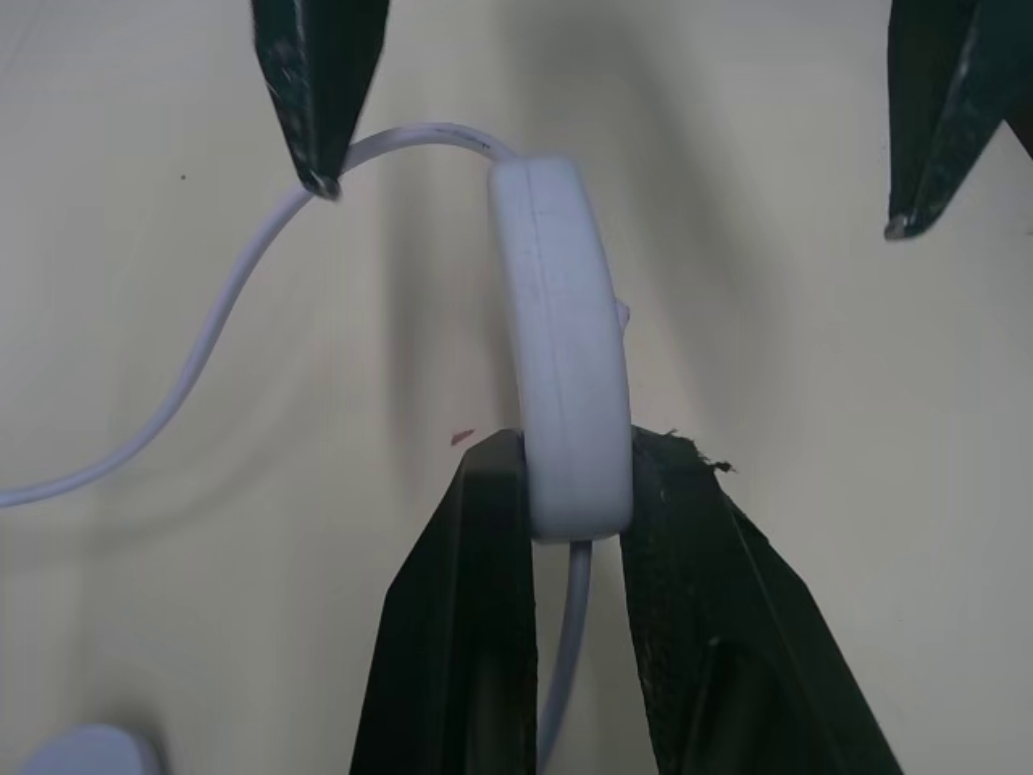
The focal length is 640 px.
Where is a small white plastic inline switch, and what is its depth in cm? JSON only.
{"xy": [565, 326], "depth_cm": 7.9}
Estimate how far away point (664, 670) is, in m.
0.071
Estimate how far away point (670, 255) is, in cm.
18.0
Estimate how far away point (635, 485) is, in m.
0.078
